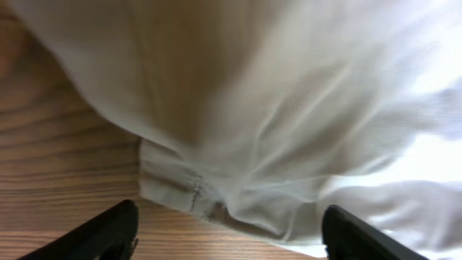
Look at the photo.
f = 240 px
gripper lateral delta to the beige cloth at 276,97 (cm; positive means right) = +2
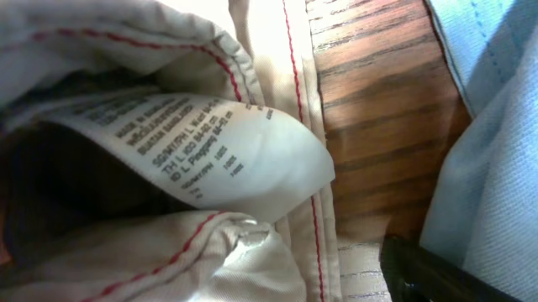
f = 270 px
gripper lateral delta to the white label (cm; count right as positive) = -1
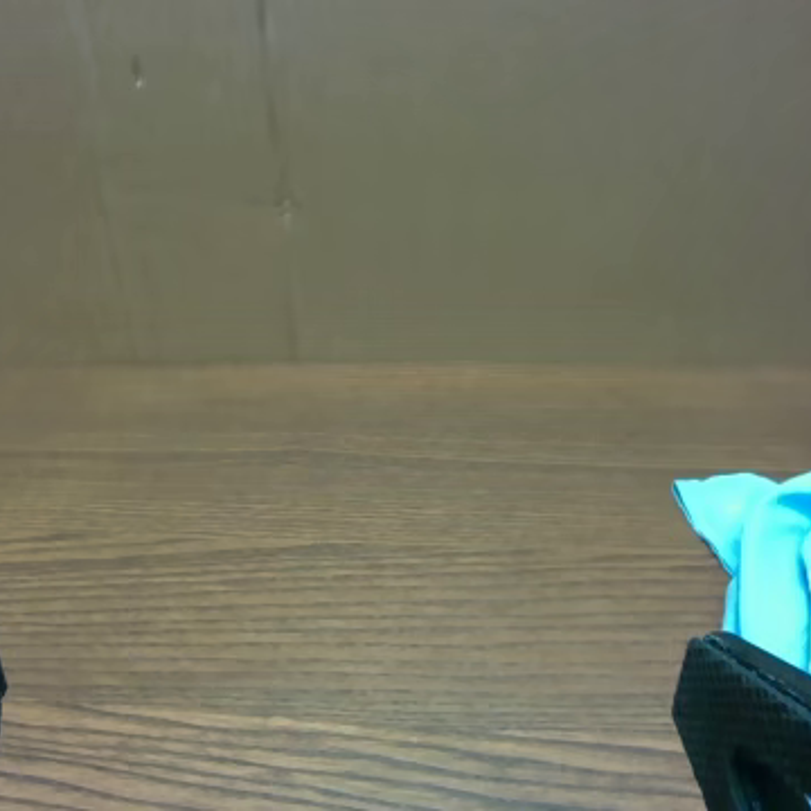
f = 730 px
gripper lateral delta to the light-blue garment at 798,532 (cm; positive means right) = +22
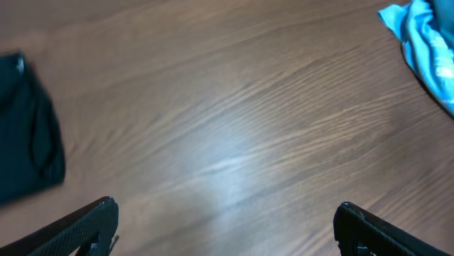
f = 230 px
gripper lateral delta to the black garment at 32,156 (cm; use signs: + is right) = -28
